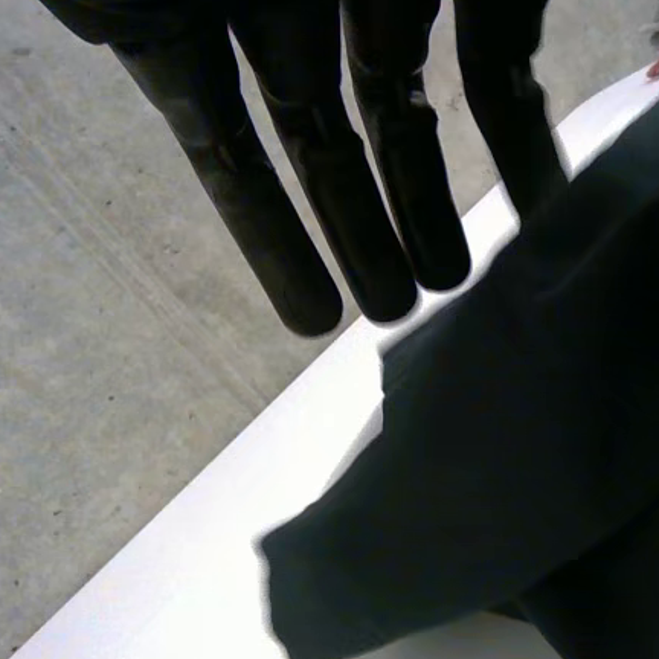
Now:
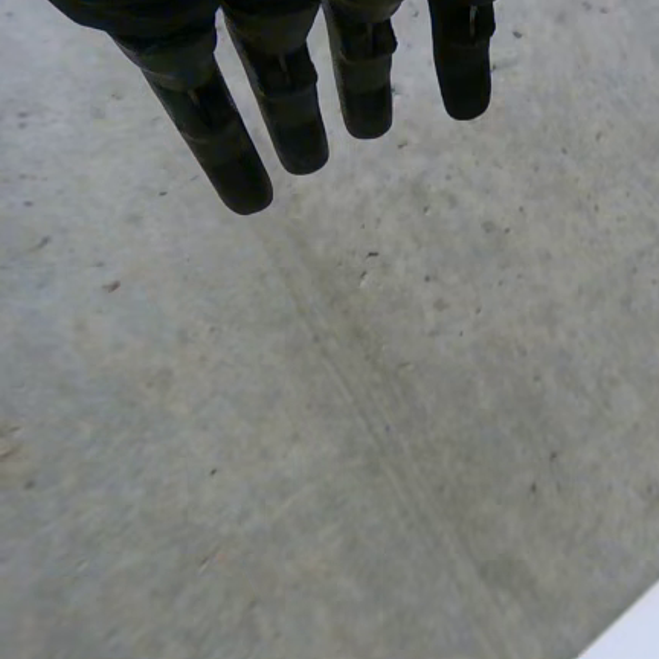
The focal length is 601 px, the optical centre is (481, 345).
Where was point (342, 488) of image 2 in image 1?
out of view
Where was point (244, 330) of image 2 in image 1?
out of view
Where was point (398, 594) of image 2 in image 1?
[72, 319]
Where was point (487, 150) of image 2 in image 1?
out of view
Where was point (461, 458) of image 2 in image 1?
[129, 169]
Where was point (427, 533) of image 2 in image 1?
[99, 252]
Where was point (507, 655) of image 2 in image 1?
[225, 374]
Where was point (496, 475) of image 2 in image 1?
[180, 189]
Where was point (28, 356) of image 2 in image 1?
out of view
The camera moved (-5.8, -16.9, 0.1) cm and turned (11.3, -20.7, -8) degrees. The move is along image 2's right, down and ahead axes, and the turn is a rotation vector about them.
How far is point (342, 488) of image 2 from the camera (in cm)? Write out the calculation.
In image 1: out of view, so can't triangulate
Estimated depth ≈ 51.6 cm
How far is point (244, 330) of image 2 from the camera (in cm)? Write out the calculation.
In image 1: out of view, so can't triangulate
Estimated depth ≈ 51.3 cm
